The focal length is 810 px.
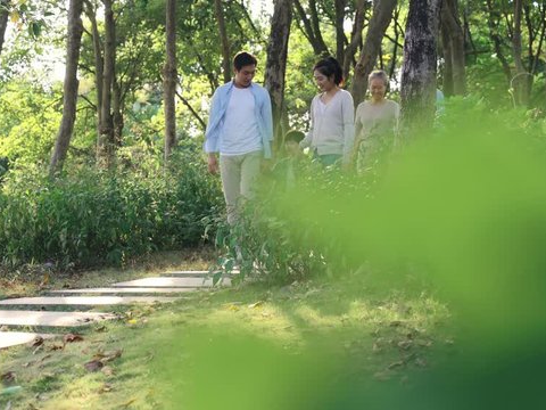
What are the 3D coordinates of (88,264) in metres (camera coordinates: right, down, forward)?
(-2.48, 0.80, 10.76)

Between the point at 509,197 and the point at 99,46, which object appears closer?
the point at 509,197

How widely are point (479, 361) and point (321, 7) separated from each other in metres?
25.9

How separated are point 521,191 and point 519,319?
0.32ft

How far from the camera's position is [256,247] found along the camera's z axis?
6308 millimetres

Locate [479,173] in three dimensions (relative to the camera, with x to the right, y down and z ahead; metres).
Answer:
(0.16, -0.02, 0.64)

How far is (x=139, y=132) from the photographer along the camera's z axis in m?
16.4

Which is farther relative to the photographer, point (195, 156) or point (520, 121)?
point (195, 156)

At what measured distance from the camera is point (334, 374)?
0.68m

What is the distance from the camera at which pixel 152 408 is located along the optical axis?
298 cm

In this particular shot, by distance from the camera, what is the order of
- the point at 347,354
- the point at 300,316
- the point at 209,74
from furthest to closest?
the point at 209,74 > the point at 300,316 > the point at 347,354

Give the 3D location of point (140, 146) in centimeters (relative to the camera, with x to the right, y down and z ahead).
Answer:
(-255, -113, 1547)

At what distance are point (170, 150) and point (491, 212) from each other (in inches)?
608

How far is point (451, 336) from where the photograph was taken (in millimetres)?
717

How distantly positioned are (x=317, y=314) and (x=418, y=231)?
2400mm

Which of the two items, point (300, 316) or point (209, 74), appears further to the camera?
point (209, 74)

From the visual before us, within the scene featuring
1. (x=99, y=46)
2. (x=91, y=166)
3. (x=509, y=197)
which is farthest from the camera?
(x=99, y=46)

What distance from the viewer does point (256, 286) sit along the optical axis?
6456 millimetres

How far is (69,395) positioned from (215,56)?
1047 inches

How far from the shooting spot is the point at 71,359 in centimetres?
468

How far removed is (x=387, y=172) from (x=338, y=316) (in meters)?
2.93

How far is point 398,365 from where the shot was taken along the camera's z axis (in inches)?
37.7

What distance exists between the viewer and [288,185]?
17.7ft
